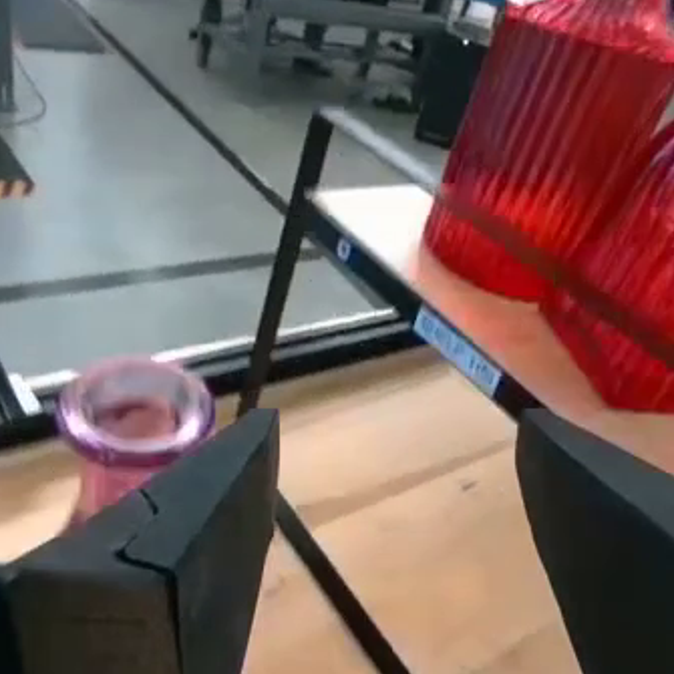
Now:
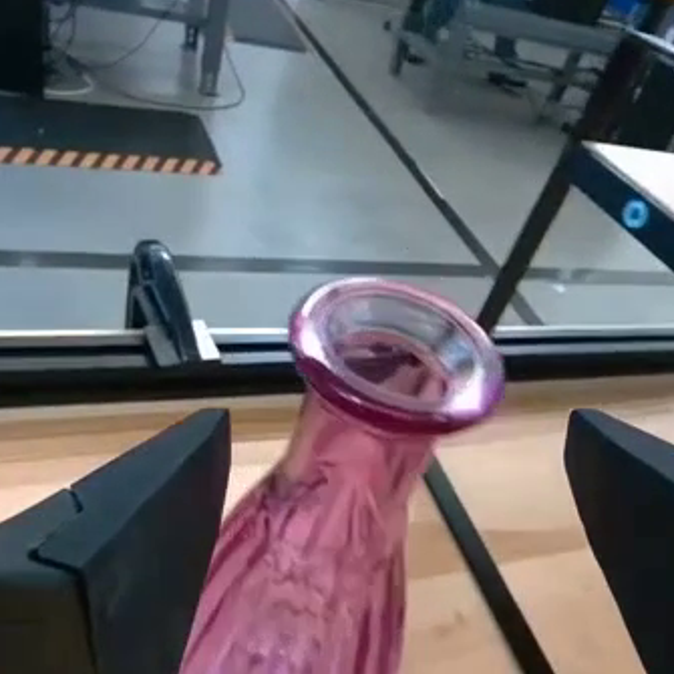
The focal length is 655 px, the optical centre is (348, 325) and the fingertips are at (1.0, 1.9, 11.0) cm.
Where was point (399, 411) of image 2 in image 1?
[142, 453]
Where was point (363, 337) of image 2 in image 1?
[115, 405]
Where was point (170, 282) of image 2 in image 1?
out of view
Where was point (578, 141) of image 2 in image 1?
[301, 188]
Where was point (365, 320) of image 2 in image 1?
[115, 393]
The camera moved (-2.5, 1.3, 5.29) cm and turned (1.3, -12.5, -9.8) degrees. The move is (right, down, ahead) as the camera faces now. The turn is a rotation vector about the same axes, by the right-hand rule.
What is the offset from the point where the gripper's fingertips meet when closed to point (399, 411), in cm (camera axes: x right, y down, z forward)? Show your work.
Same point in image 1: (142, 453)
Lens distortion: small
Corrected for the turn = (142, 453) rotated by (-1.3, 12.5, 9.8) degrees = (271, 439)
Parallax in x = 271 - 399 = -128 px
Pixels from centre = 271 - 348 = -77 px
Depth = (focal length * move right - pixels from centre * move ahead) / parallax = (655 * (-2.5) - (-77) * 5.29) / (-128) = (-1637.5 - (-407.33)) / (-128) = -1230.17 / (-128) = 9.6 cm
Right of the camera = (x - centre x) * depth / focal length = (399 - 348) * 9.6 / 655 = 0.7 cm
Down from the camera = (y - centre y) * depth / focal length = (411 - 325) * 9.6 / 655 = 1.3 cm
From the fingertips = (right, down, depth) - fingertips = (0.7, 1.3, 9.6) - (1.0, 1.9, 11.0) = (-0.3, -0.6, -1.4) cm
Is that point where the fingertips would close? maybe
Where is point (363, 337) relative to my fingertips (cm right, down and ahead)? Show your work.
Same point in image 1: (115, 405)
Lens distortion: small
Corrected for the turn = (115, 405) rotated by (-1.3, 12.5, 9.8) degrees = (255, 389)
Parallax in x = 255 - 363 = -108 px
Pixels from centre = 255 - 348 = -93 px
Depth = (focal length * move right - pixels from centre * move ahead) / parallax = (655 * (-2.5) - (-93) * 5.29) / (-108) = (-1637.5 - (-491.97)) / (-108) = -1145.53 / (-108) = 10.6 cm
Right of the camera = (x - centre x) * depth / focal length = (363 - 348) * 10.6 / 655 = 0.2 cm
Down from the camera = (y - centre y) * depth / focal length = (337 - 325) * 10.6 / 655 = 0.2 cm
From the fingertips = (right, down, depth) - fingertips = (0.2, 0.2, 10.6) - (1.0, 1.9, 11.0) = (-0.8, -1.7, -0.4) cm
Is that point where the fingertips would close? maybe
